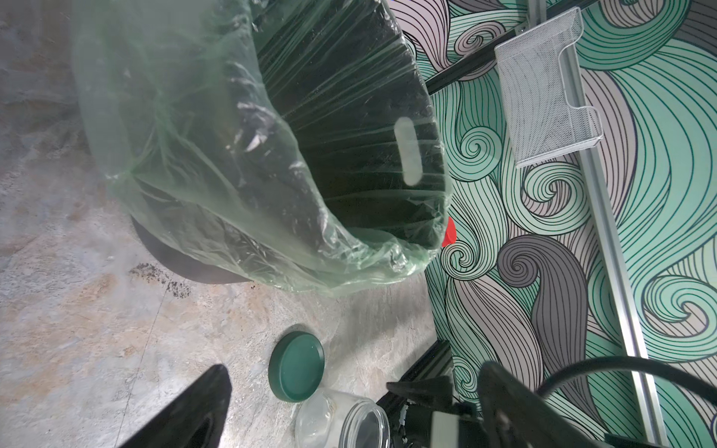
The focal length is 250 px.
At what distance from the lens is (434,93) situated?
2.533 ft

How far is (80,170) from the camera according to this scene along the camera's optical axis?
22.9 cm

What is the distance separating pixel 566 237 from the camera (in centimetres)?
60.2

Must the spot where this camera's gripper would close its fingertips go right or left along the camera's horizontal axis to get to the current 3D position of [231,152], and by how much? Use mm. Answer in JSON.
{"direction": "left", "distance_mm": 41}

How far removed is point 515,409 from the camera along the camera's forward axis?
7.3cm

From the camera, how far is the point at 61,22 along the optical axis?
23.7 centimetres

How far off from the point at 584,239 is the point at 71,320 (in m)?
0.858

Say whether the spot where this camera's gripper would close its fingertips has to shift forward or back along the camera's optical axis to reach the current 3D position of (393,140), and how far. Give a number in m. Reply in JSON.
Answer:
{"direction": "forward", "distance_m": 0.172}

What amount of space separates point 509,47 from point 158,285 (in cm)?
79.0

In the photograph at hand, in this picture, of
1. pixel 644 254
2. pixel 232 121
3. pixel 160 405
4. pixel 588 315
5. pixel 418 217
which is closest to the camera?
pixel 232 121

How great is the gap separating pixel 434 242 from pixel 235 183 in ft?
0.453

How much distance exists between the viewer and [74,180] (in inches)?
8.85

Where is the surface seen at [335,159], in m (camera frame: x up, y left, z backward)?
(0.082, 0.023, -0.317)

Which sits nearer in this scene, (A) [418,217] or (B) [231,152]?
(B) [231,152]

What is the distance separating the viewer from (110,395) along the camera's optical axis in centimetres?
21.8

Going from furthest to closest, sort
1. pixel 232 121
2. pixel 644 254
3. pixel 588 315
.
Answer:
pixel 588 315, pixel 644 254, pixel 232 121

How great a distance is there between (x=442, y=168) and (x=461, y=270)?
59.8cm

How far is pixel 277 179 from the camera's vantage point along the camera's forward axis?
0.284 feet

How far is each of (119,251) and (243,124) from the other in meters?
0.250

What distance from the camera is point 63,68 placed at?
232 mm

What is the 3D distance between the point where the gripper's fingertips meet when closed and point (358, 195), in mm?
210

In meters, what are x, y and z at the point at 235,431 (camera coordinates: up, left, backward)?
(-0.216, 0.134, -0.285)

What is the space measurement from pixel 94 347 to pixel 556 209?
0.830 meters

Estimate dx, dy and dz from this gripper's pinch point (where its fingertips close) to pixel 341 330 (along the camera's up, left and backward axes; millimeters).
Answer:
(-114, 22, -339)

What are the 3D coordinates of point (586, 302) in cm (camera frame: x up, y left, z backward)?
(-16.2, -54.4, -58.7)

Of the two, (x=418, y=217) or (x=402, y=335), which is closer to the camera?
(x=418, y=217)

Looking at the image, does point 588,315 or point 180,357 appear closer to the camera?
point 180,357
